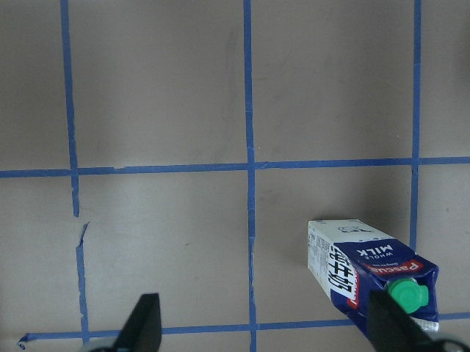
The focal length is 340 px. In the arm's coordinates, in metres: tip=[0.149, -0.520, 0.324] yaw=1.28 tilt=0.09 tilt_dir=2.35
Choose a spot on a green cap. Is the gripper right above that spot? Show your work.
Green cap: pixel (410, 295)
Going straight down, the gripper lands at: (236, 208)
Error right in the picture: about 0.148 m
Error up in the picture: about -0.057 m
Picture right, in the arm's axes = (cos(yaw), sin(yaw)) = (cos(1.28), sin(1.28)) = (0.287, 0.958)
Picture up, in the arm's axes = (-sin(yaw), cos(yaw)) = (-0.958, 0.287)
Move = error right * picture right + error up * picture up = 0.148 * (0.287, 0.958) + (-0.057) * (-0.958, 0.287) = (0.097, 0.125) m
Target = tip + move = (0.149, -0.520) + (0.097, 0.125) = (0.246, -0.395) m
Length of the move = sqrt(0.097^2 + 0.125^2) = 0.158 m
Lined up (within 0.02 m)? 0.158 >= 0.02, so no
